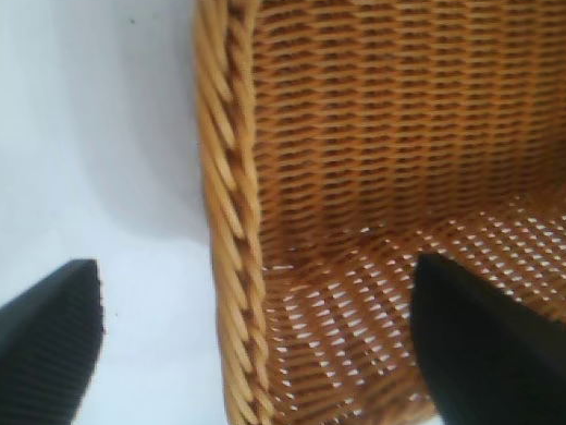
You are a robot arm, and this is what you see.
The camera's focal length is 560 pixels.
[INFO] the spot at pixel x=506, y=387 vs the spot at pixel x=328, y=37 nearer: The spot at pixel x=506, y=387
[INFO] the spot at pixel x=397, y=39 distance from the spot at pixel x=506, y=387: 7.9 inches
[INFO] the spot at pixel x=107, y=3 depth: 7.9 inches
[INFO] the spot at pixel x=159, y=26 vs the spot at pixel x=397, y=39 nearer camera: The spot at pixel x=159, y=26
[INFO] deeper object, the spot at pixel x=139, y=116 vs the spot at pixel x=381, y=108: The spot at pixel x=381, y=108
